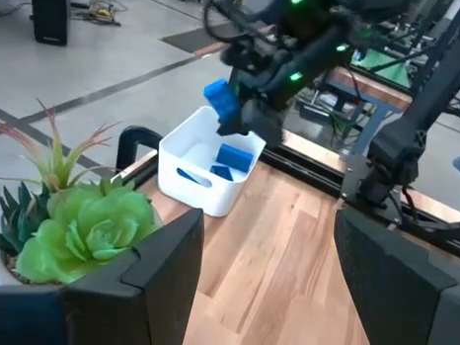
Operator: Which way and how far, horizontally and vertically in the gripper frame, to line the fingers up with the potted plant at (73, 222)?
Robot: 13.2cm to the left and 5.6cm down
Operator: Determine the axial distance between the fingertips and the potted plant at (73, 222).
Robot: 10.0cm
